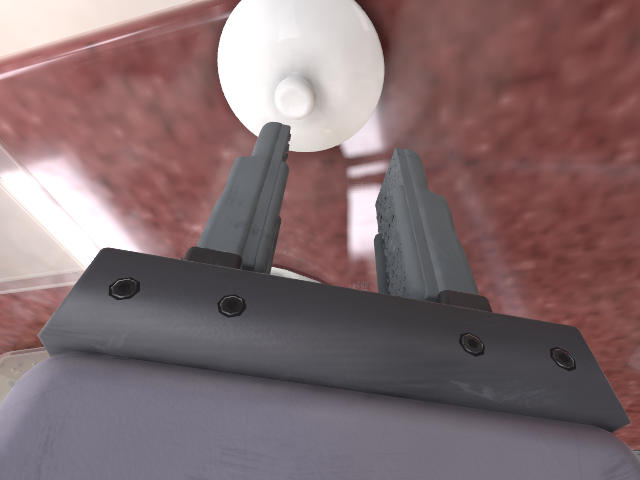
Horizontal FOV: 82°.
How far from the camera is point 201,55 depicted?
193 mm

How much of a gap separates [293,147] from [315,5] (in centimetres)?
7.4

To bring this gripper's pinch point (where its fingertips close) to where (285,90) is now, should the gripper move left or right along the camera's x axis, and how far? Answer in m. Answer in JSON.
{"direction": "left", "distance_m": 0.022}

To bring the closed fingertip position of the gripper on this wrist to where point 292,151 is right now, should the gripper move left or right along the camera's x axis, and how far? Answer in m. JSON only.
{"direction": "left", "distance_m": 0.024}

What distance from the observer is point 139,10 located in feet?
3.068

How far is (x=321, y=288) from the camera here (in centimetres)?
6.9

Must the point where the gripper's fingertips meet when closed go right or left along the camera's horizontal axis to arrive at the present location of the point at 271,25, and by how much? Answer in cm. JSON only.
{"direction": "left", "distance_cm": 2.9}

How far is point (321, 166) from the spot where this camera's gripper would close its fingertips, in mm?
88

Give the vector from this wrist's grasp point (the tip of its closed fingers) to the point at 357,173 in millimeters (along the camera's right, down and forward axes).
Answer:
(18, -13, 88)

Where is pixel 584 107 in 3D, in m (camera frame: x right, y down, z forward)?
(0.146, -0.073, 0.201)

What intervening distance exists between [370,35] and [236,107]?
78 millimetres

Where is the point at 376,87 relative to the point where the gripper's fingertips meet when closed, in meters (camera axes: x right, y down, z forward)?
(0.022, -0.048, 0.038)

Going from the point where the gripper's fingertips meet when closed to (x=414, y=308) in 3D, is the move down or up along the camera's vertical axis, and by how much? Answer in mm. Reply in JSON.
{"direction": "down", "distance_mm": 43}

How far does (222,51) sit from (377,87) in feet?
0.261

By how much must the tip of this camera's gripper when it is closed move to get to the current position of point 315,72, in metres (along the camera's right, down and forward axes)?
(-0.009, -0.050, 0.025)

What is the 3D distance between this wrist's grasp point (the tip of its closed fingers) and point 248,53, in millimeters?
76

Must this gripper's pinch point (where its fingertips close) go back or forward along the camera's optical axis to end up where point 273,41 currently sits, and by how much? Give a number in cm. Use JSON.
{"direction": "forward", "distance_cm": 1.8}

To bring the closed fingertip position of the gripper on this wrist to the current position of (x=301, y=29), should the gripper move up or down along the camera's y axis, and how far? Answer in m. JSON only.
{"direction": "up", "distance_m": 0.065}

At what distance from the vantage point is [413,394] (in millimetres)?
58

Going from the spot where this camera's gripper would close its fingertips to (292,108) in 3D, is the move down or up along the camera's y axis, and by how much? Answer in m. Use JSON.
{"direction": "up", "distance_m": 0.031}
